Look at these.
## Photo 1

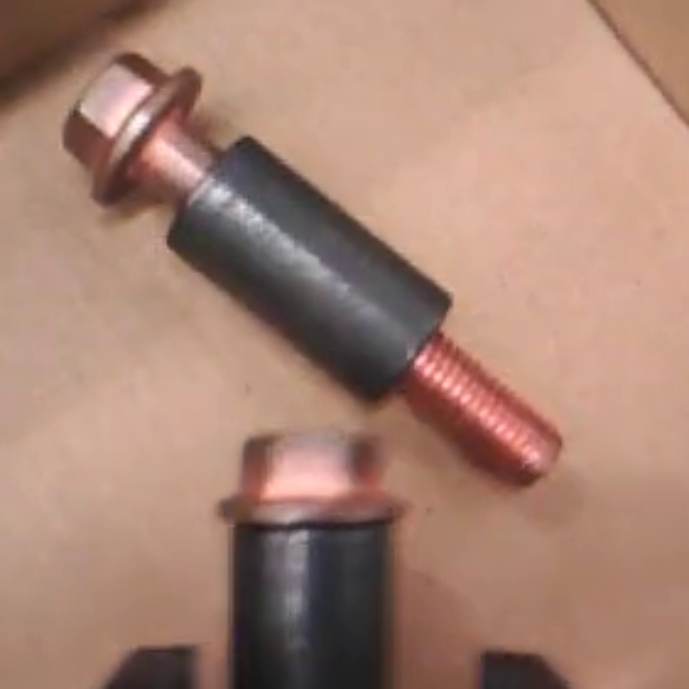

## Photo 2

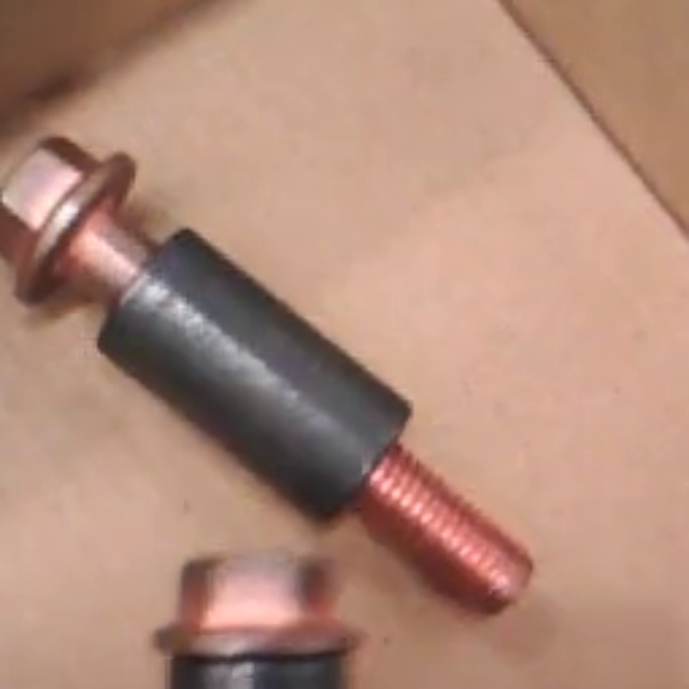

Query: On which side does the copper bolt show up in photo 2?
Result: left
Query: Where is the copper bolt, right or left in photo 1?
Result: left
